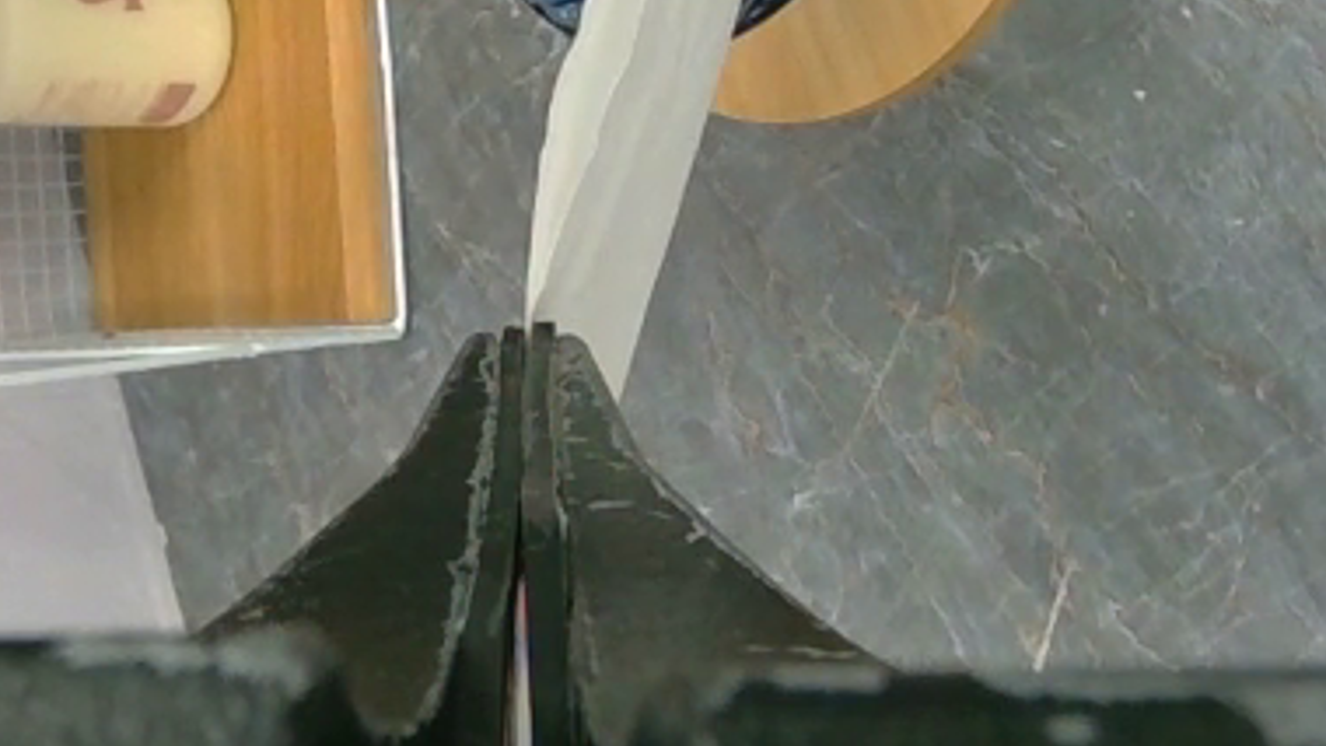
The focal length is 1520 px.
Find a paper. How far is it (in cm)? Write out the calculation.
Pixel: (617, 134)
Endpoints: (583, 19), (723, 63)
Size in the image = √((723 − 583)² + (63 − 19)²) = 147 px
Physical size ≈ 1.6 cm
Distance = focal length × physical size / size in the image = 1520 × 1.6 / 147 = 16.5 cm
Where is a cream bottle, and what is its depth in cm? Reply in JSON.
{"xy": [43, 29], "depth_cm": 56.9}
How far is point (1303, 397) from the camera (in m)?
0.407
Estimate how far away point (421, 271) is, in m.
0.601
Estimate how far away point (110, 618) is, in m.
0.683
